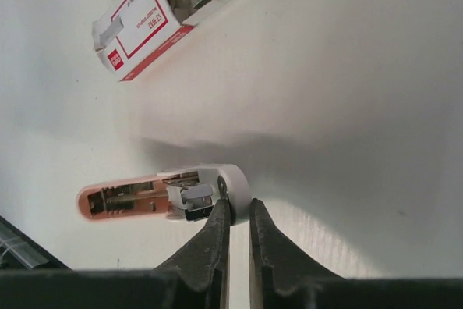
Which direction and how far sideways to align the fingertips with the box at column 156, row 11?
Lining my fingers up with the box takes a sideways move of 4.3 cm left.
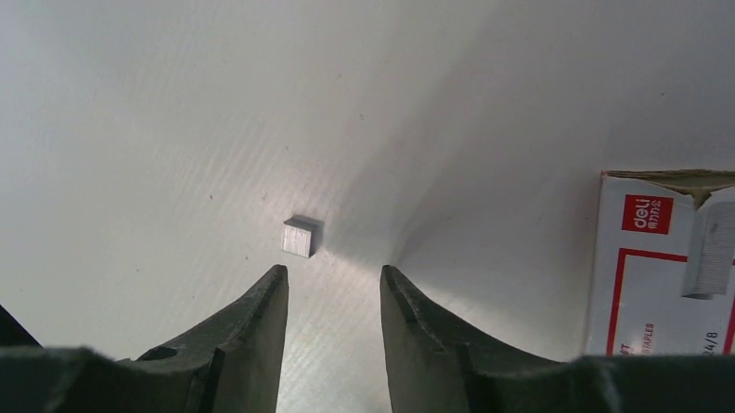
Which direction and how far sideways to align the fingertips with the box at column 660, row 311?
Lining my fingers up with the box at column 660, row 311 takes a sideways move of 8.8 cm right.
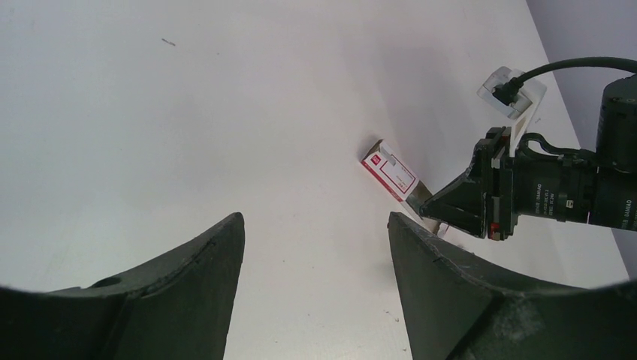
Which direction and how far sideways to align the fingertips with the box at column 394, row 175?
Lining my fingers up with the box takes a sideways move of 8.7 cm right.
